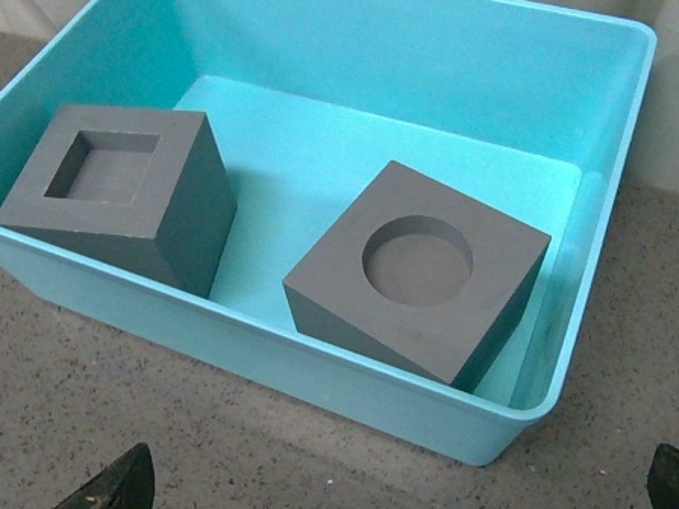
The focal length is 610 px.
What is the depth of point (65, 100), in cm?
36.5
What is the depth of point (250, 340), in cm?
27.0
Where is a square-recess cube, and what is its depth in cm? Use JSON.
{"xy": [125, 188], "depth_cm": 32.9}
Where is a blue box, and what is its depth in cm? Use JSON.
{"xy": [328, 74], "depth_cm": 42.8}
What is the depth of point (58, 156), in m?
0.329
